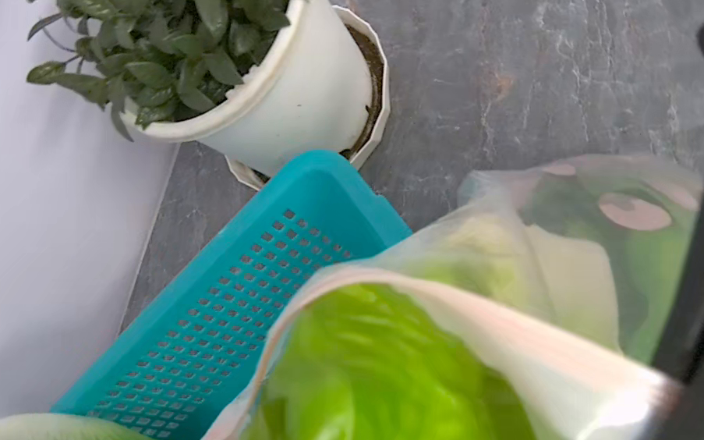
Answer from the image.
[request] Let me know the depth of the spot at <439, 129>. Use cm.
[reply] About 42.6 cm.
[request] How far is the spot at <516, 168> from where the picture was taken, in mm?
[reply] About 388 mm.
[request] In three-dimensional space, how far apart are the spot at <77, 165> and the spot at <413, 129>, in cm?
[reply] About 30.1 cm.
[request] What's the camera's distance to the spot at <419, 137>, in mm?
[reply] About 431 mm.
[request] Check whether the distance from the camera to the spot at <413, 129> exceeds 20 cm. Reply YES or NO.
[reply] YES.
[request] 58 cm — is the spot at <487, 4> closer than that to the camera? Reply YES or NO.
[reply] YES.
